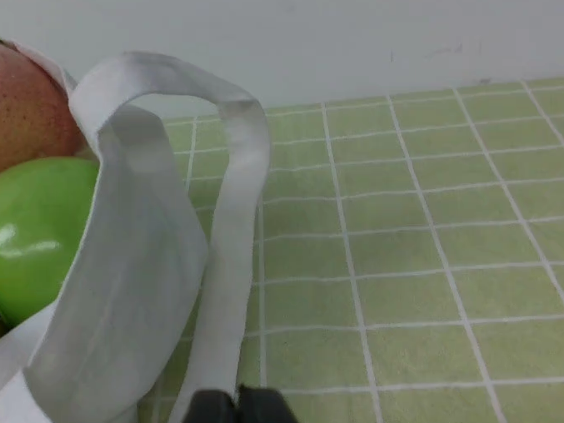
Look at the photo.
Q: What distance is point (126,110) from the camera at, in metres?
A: 0.322 m
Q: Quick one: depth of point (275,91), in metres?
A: 0.576 m
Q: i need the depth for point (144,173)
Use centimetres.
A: 32.2 cm
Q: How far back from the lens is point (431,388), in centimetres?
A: 33.2 cm
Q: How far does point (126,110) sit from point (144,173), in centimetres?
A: 2.8 cm
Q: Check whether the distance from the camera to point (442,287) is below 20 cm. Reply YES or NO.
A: NO
